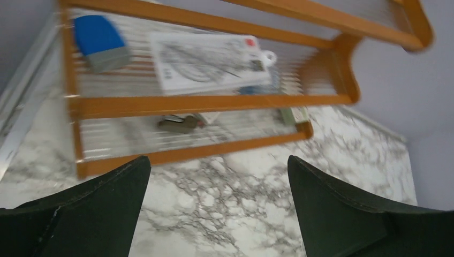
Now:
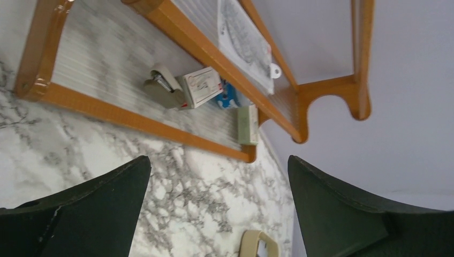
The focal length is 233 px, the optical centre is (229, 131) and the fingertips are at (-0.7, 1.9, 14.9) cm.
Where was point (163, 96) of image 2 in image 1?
[177, 128]
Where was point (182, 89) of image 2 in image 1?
[193, 114]
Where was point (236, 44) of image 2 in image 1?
[192, 73]
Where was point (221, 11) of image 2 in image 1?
[159, 59]
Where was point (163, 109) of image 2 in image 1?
[187, 134]
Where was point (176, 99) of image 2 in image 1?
[188, 125]
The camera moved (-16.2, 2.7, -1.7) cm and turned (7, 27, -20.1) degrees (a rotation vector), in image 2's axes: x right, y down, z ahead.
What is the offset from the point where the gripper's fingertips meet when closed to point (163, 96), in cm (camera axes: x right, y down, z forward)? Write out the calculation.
Match in image 1: (177, 128)
Lens distortion: small
Corrected for the turn = (177, 128) rotated by (-7, -27, 20.1) degrees = (39, 114)
Shift in x = 39 - 163 = -124 px
Pixels from centre = 39 - 229 = -190 px
Depth = (focal length · move right - pixels from centre · move ahead) / shift = (233 · (-16.2) - (-190) · (-1.7)) / (-124) = (-3774.6 - 323) / (-124) = -4097.6 / (-124) = 33.0 cm
Right of the camera = (x - centre x) · depth / focal length = (163 - 229) · 33.0 / 233 = -9.3 cm
Down from the camera = (y - centre y) · depth / focal length = (96 - 131) · 33.0 / 233 = -5.0 cm
Offset = (right, down, depth) - fingertips = (-9.3, -5.0, 33.0) - (-0.7, 1.9, 14.9) = (-8.6, -6.9, 18.1) cm
If I closed now, would that point be between the fingertips? no
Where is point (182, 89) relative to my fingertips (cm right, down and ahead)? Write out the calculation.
Match in image 1: (193, 114)
Lens distortion: small
Corrected for the turn = (193, 114) rotated by (-7, -27, 20.1) degrees = (70, 106)
Shift in x = 70 - 182 = -112 px
Pixels from centre = 70 - 229 = -159 px
Depth = (focal length · move right - pixels from centre · move ahead) / shift = (233 · (-16.2) - (-159) · (-1.7)) / (-112) = (-3774.6 - 270.3) / (-112) = -4044.9 / (-112) = 36.1 cm
Right of the camera = (x - centre x) · depth / focal length = (182 - 229) · 36.1 / 233 = -7.3 cm
Down from the camera = (y - centre y) · depth / focal length = (89 - 131) · 36.1 / 233 = -6.5 cm
Offset = (right, down, depth) - fingertips = (-7.3, -6.5, 36.1) - (-0.7, 1.9, 14.9) = (-6.6, -8.4, 21.2) cm
If I closed now, would that point be between the fingertips? no
